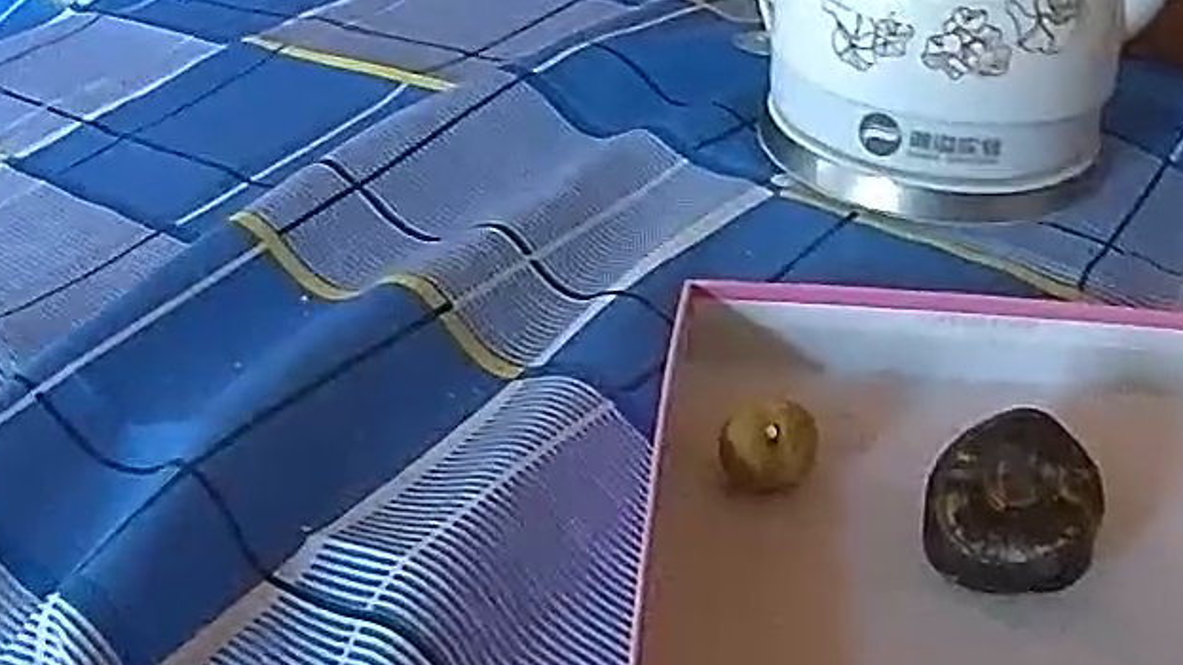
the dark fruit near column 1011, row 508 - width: 2 in
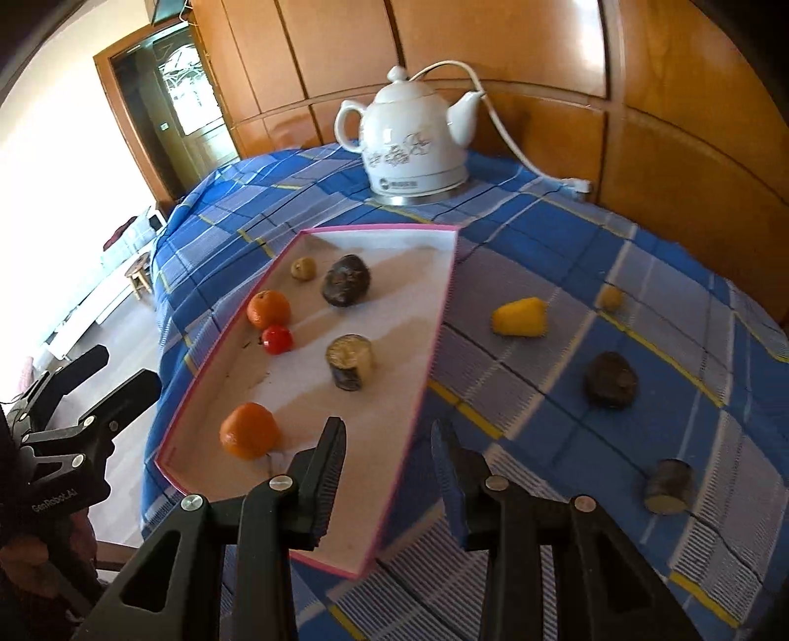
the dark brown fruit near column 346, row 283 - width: 2 in
